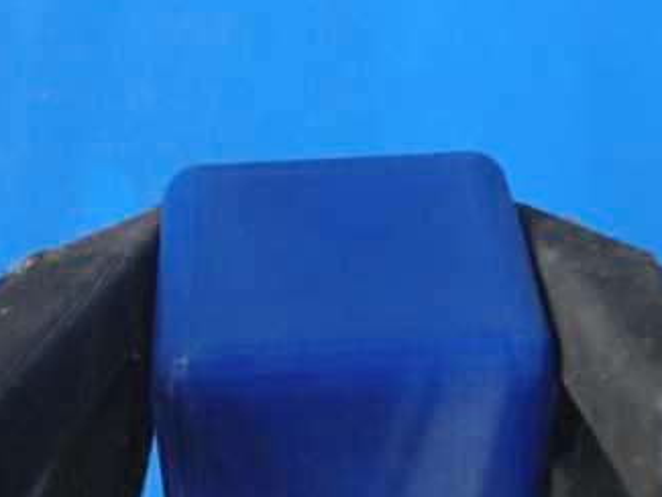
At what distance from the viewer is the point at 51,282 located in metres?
0.123

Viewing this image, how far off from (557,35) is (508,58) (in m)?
0.013

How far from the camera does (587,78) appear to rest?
0.996ft

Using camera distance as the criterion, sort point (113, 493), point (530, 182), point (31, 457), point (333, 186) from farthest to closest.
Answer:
point (530, 182), point (333, 186), point (113, 493), point (31, 457)

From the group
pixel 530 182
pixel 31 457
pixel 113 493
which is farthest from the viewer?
pixel 530 182

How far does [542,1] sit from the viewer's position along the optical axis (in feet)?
1.010

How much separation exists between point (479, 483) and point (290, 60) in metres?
0.181

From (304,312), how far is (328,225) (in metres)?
0.014

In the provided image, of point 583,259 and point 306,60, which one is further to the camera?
point 306,60

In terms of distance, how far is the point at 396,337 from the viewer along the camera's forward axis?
130 mm

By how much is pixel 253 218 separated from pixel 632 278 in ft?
0.139

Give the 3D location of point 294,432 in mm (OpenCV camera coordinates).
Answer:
(-4, 18, 132)

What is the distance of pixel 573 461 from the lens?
13.2cm

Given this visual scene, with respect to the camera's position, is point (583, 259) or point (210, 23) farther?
point (210, 23)

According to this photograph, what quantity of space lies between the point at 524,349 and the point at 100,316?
0.135 ft

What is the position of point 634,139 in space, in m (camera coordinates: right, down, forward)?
(0.069, -0.025, 0.300)

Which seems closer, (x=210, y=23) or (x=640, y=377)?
(x=640, y=377)

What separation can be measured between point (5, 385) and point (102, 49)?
0.701 ft

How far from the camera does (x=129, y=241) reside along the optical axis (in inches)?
5.45

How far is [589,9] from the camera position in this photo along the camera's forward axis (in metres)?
0.308

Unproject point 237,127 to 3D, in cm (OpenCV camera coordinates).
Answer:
(-2.1, -2.7, 29.7)

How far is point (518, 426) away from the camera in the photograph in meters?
0.132

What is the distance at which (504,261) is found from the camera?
0.455ft
